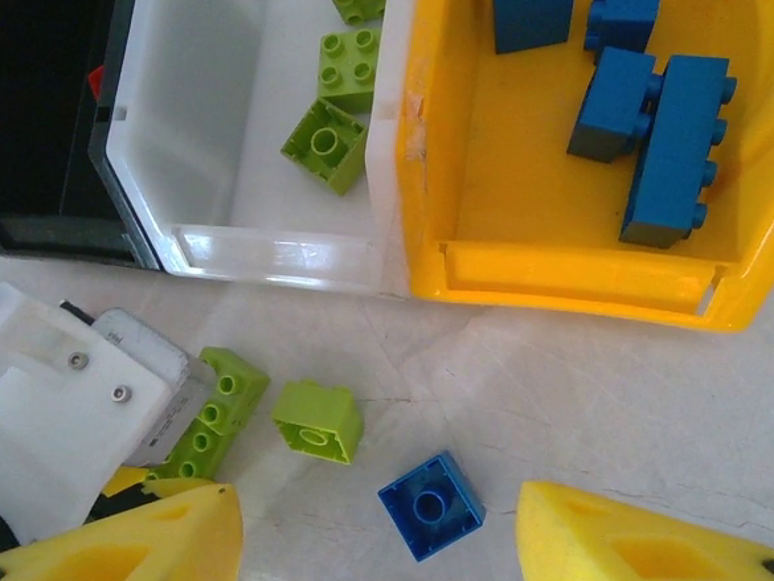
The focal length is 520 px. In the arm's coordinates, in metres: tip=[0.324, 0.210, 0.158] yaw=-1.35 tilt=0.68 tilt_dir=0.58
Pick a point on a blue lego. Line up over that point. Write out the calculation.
Blue lego: at (430, 504)
Where the gripper would land: (466, 444)
Gap right in the picture ≈ -0.013 m
Gap up in the picture ≈ -0.024 m
Picture right, in the arm's axes = (cos(yaw), sin(yaw)) = (cos(-1.35), sin(-1.35)) = (0.219, -0.976)
Picture up, in the arm's axes = (-sin(yaw), cos(yaw)) = (0.976, 0.219)
Move = gap right × picture right + gap up × picture up = -0.013 × (0.219, -0.976) + (-0.024) × (0.976, 0.219) = (-0.026, 0.007) m
New position = tip + move = (0.324, 0.210) + (-0.026, 0.007) = (0.298, 0.217) m
Distance to move = √((-0.026)² + 0.007²) = 0.027 m
Lined up already (within 0.02 m)? 0.027 ≥ 0.02, so no
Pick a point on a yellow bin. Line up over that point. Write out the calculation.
Yellow bin: at (506, 167)
Where the gripper would land: (466, 444)
Gap right in the picture ≈ 0.024 m
Gap up in the picture ≈ 0.122 m
Picture right, in the arm's axes = (cos(yaw), sin(yaw)) = (cos(-1.35), sin(-1.35)) = (0.219, -0.976)
Picture up, in the arm's axes = (-sin(yaw), cos(yaw)) = (0.976, 0.219)
Move = gap right × picture right + gap up × picture up = 0.024 × (0.219, -0.976) + 0.122 × (0.976, 0.219) = (0.124, 0.003) m
New position = tip + move = (0.324, 0.210) + (0.124, 0.003) = (0.448, 0.213) m
Distance to move = √(0.124² + 0.003²) = 0.124 m
Lined up already (within 0.02 m)? 0.124 ≥ 0.02, so no
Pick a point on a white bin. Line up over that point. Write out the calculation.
White bin: at (203, 114)
Where the gripper would land: (466, 444)
Gap right in the picture ≈ -0.112 m
Gap up in the picture ≈ 0.154 m
Picture right, in the arm's axes = (cos(yaw), sin(yaw)) = (cos(-1.35), sin(-1.35)) = (0.219, -0.976)
Picture up, in the arm's axes = (-sin(yaw), cos(yaw)) = (0.976, 0.219)
Move = gap right × picture right + gap up × picture up = -0.112 × (0.219, -0.976) + 0.154 × (0.976, 0.219) = (0.126, 0.143) m
New position = tip + move = (0.324, 0.210) + (0.126, 0.143) = (0.450, 0.353) m
Distance to move = √(0.126² + 0.143²) = 0.191 m
Lined up already (within 0.02 m)? 0.191 ≥ 0.02, so no
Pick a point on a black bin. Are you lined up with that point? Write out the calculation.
Black bin: at (50, 230)
Where the gripper would land: (466, 444)
Gap right in the picture ≈ -0.200 m
Gap up in the picture ≈ 0.107 m
Picture right, in the arm's axes = (cos(yaw), sin(yaw)) = (cos(-1.35), sin(-1.35)) = (0.219, -0.976)
Picture up, in the arm's axes = (-sin(yaw), cos(yaw)) = (0.976, 0.219)
Move = gap right × picture right + gap up × picture up = -0.200 × (0.219, -0.976) + 0.107 × (0.976, 0.219) = (0.061, 0.219) m
New position = tip + move = (0.324, 0.210) + (0.061, 0.219) = (0.385, 0.429) m
Distance to move = √(0.061² + 0.219²) = 0.227 m
Lined up (within 0.02 m)? 0.227 ≥ 0.02, so no
